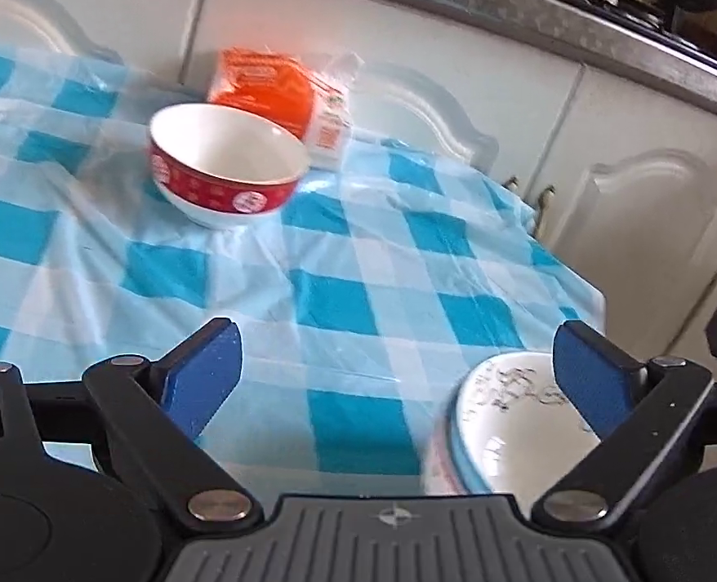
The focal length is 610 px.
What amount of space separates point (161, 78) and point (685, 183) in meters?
0.663

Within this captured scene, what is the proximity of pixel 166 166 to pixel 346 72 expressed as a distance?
220 millimetres

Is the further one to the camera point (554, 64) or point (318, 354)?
point (554, 64)

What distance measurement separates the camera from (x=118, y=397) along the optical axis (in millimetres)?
88

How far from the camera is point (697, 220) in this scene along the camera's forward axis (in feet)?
2.545

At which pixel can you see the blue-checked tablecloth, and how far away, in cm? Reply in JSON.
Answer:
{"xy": [27, 237], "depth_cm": 31.4}

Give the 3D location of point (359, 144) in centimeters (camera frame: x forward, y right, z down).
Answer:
(56.1, 0.0, -13.7)

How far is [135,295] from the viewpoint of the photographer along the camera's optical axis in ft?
1.024

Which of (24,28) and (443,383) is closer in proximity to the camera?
(443,383)

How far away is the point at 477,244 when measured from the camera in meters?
0.484

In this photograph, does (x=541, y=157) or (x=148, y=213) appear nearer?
(x=148, y=213)

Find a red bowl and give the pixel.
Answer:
(227, 164)

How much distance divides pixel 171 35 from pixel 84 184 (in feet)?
0.756

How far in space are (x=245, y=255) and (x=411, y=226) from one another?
0.152 m

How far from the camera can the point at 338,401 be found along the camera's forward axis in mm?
303

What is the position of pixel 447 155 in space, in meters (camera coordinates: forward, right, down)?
(0.625, 0.093, -0.142)

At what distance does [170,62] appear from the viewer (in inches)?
21.28

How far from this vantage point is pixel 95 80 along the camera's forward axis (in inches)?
19.29

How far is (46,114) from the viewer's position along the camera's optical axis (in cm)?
42.1
